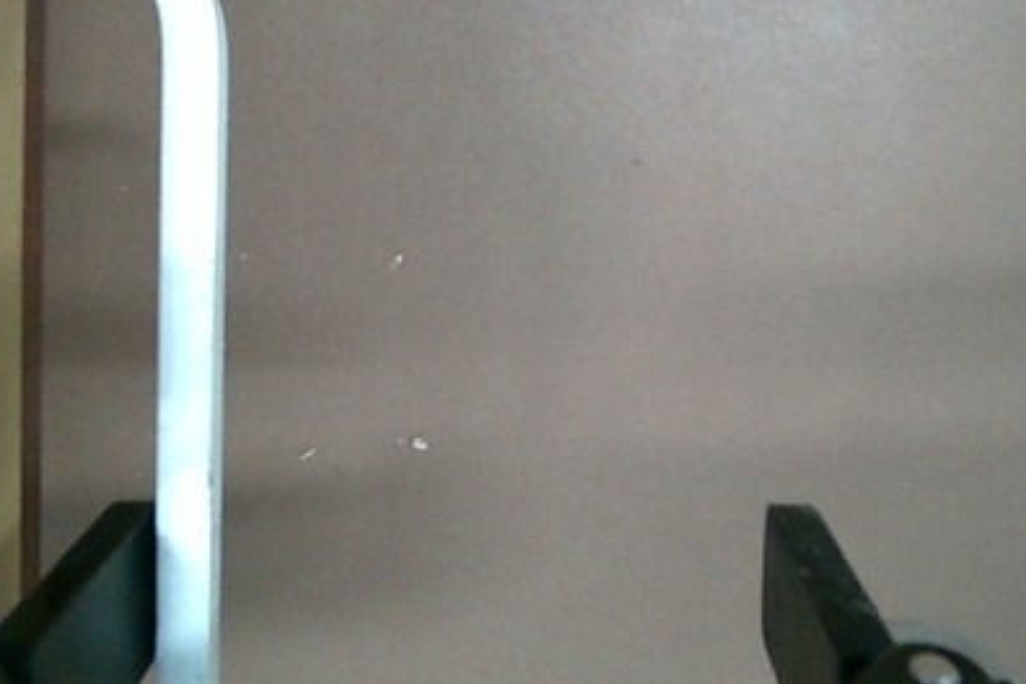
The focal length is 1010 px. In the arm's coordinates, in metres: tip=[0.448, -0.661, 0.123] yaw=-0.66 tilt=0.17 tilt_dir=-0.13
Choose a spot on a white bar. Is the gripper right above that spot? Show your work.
White bar: at (182, 343)
Going straight down, the gripper lands at: (433, 408)
Offset right in the picture ≈ -0.039 m
Offset up in the picture ≈ 0.044 m
Picture right, in the arm's axes = (cos(yaw), sin(yaw)) = (cos(-0.66), sin(-0.66)) = (0.790, -0.613)
Picture up, in the arm's axes = (-sin(yaw), cos(yaw)) = (0.613, 0.790)
Move = offset right × picture right + offset up × picture up = -0.039 × (0.790, -0.613) + 0.044 × (0.613, 0.790) = (-0.004, 0.059) m
Goal = tip + move = (0.448, -0.661) + (-0.004, 0.059) = (0.444, -0.602) m
Distance to move = √((-0.004)² + 0.059²) = 0.059 m
Lined up (within 0.02 m)? 0.059 ≥ 0.02, so no
